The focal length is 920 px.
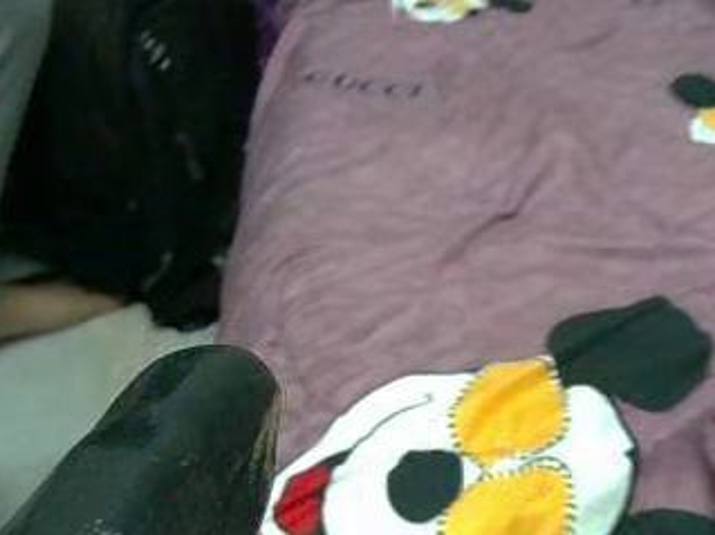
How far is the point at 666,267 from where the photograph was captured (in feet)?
1.877

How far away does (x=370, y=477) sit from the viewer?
0.458 meters

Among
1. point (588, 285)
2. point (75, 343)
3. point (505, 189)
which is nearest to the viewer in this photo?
point (588, 285)

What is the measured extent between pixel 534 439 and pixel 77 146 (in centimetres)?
77.0

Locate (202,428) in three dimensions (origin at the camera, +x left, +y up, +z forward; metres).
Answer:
(0.013, -0.014, 0.082)

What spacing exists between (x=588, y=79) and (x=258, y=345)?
39.3 centimetres

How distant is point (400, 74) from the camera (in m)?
0.811

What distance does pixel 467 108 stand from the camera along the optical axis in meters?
0.756

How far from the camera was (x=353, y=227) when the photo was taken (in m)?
0.641

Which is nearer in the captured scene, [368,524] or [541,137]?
[368,524]

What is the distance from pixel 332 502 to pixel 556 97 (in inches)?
17.30

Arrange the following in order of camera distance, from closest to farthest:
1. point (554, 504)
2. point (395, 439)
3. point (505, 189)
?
point (554, 504)
point (395, 439)
point (505, 189)

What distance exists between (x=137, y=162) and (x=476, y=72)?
45.9 centimetres

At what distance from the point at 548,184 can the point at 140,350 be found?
0.668 meters

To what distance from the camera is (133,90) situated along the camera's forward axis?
106.7 cm

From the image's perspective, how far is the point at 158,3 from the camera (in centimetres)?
112.8

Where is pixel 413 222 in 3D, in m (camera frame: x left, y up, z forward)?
(-0.039, 0.030, 0.635)

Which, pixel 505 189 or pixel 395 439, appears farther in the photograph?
pixel 505 189

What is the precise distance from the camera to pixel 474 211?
2.105 ft

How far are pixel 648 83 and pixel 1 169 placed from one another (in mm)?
667

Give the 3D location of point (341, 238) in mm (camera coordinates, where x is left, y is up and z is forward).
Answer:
(10, 19, 630)

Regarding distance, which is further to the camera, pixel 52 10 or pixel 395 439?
pixel 52 10

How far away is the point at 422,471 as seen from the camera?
1.498 ft
